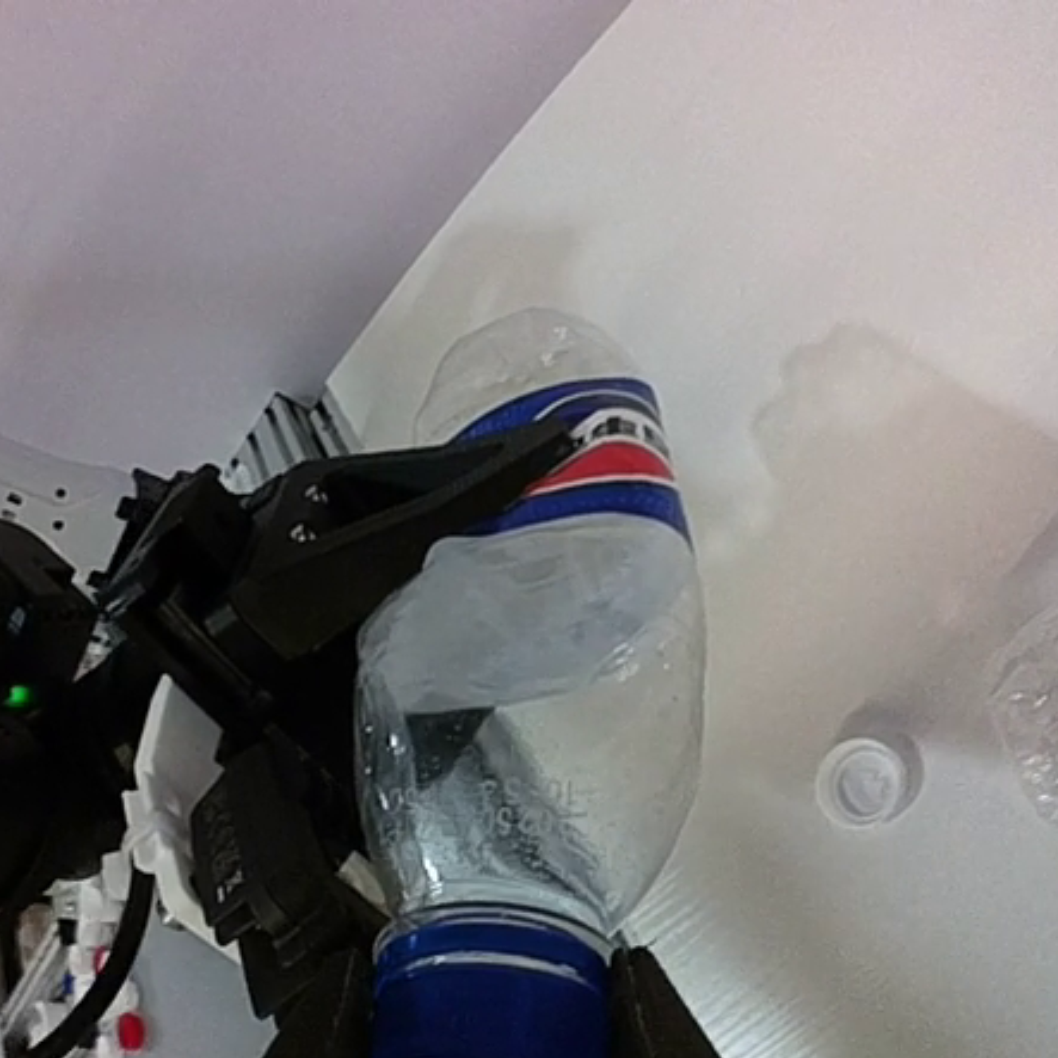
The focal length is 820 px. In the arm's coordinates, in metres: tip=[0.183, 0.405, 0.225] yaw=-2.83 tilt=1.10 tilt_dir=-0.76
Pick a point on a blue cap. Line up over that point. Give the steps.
Blue cap: at (490, 1032)
Spot straight below the gripper: (486, 990)
Error right in the image ≈ 0.010 m
Error up in the image ≈ -0.003 m
Image right, in the arm's axes = (cos(yaw), sin(yaw)) = (cos(-2.83), sin(-2.83)) = (-0.952, -0.307)
Image up, in the arm's axes = (-sin(yaw), cos(yaw)) = (0.307, -0.952)
Move = error right × image right + error up × image up = 0.010 × (-0.952, -0.307) + (-0.003) × (0.307, -0.952) = (-0.010, 0.000) m
Target = tip + move = (0.183, 0.405) + (-0.010, 0.000) = (0.173, 0.405) m
Length of the move = √((-0.010)² + 0.000²) = 0.010 m
Already lined up (within 0.02 m)? 0.010 < 0.02, so yes
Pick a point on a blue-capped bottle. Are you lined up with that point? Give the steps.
Blue-capped bottle: at (529, 705)
Spot straight below the gripper: (486, 990)
Error right in the image ≈ -0.005 m (measured in the arm's xy plane; from this camera angle, the point appears right of the landing spot)
Error up in the image ≈ 0.044 m
Image right, in the arm's axes = (cos(yaw), sin(yaw)) = (cos(-2.83), sin(-2.83)) = (-0.952, -0.307)
Image up, in the arm's axes = (-sin(yaw), cos(yaw)) = (0.307, -0.952)
Move = error right × image right + error up × image up = -0.005 × (-0.952, -0.307) + 0.044 × (0.307, -0.952) = (0.018, -0.040) m
Target = tip + move = (0.183, 0.405) + (0.018, -0.040) = (0.201, 0.365) m
Length of the move = √(0.018² + (-0.040)²) = 0.044 m
Lined up (within 0.02 m)? 0.044 ≥ 0.02, so no
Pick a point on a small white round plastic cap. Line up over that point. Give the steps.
Small white round plastic cap: at (868, 782)
Spot straight below the gripper: (486, 990)
Error right in the image ≈ -0.012 m (measured in the arm's xy plane; from this camera angle, the point appears right of the landing spot)
Error up in the image ≈ 0.053 m
Image right, in the arm's axes = (cos(yaw), sin(yaw)) = (cos(-2.83), sin(-2.83)) = (-0.952, -0.307)
Image up, in the arm's axes = (-sin(yaw), cos(yaw)) = (0.307, -0.952)
Move = error right × image right + error up × image up = -0.012 × (-0.952, -0.307) + 0.053 × (0.307, -0.952) = (0.028, -0.047) m
Target = tip + move = (0.183, 0.405) + (0.028, -0.047) = (0.211, 0.358) m
Length of the move = √(0.028² + (-0.047)²) = 0.055 m
Already lined up (within 0.02 m)? 0.055 ≥ 0.02, so no
